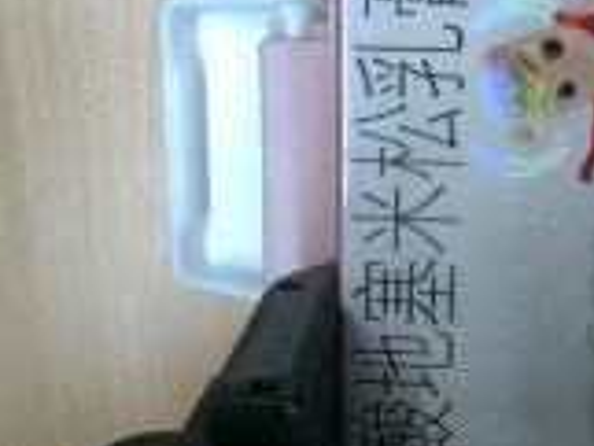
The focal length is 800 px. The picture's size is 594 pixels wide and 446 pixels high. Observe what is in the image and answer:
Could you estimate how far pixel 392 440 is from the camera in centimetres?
9.2

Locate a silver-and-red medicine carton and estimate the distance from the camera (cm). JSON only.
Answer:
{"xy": [510, 337], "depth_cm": 8.7}

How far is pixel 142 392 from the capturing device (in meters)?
0.255

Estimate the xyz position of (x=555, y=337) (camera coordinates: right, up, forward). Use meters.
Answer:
(0.029, -0.013, 0.086)

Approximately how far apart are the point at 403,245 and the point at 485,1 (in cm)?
2.7

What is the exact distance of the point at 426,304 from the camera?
89 mm

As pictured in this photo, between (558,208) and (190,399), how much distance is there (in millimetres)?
188

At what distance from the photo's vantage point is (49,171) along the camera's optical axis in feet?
0.810

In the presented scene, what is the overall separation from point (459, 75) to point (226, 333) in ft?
0.572

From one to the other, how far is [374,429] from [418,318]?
14 mm

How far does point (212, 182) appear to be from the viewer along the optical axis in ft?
0.776

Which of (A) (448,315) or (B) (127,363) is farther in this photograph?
(B) (127,363)

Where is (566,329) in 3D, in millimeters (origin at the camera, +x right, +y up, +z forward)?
(30, -12, 86)

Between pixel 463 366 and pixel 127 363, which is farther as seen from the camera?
pixel 127 363

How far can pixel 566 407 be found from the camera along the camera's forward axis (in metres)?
0.087

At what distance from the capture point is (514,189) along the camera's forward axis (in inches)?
3.35

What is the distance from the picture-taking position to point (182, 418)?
0.255 meters
